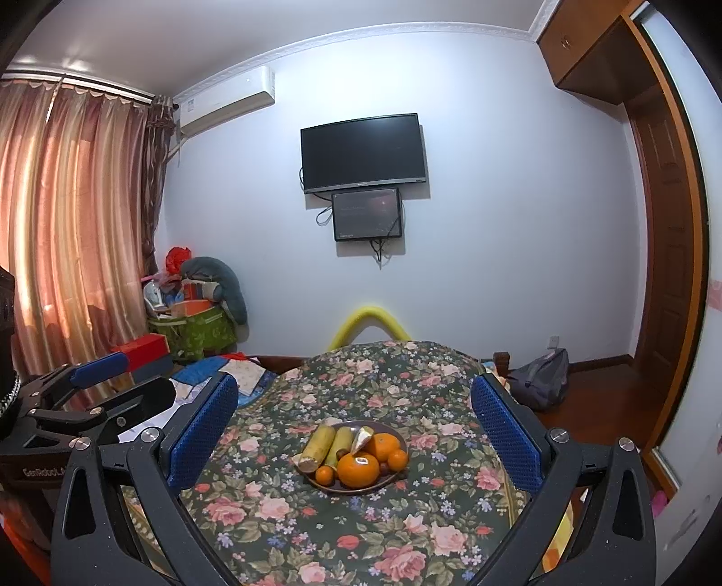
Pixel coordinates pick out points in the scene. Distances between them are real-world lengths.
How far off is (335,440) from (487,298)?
1417 mm

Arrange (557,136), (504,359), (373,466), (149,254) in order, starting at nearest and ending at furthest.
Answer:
(373,466)
(504,359)
(557,136)
(149,254)

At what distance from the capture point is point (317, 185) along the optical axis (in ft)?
5.12

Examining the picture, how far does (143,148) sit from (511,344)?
10.197 ft

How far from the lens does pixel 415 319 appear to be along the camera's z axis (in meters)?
1.69

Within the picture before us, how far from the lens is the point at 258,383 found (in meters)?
1.13

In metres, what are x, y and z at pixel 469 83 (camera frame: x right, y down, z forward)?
(0.752, -1.379, 1.268)

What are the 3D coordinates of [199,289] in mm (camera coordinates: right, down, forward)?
(-1052, -69, 1719)

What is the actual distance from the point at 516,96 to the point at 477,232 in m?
1.02

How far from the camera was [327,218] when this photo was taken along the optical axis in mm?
1668

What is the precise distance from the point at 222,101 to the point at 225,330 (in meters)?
1.69

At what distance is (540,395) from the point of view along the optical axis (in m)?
1.18

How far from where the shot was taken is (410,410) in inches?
24.02

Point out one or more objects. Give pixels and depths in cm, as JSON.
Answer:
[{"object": "big orange", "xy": [359, 470], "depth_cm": 36.5}]

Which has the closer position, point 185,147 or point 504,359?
point 504,359

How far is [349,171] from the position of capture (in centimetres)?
150.4

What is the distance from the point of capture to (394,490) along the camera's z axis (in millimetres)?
360

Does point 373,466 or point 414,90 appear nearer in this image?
point 373,466
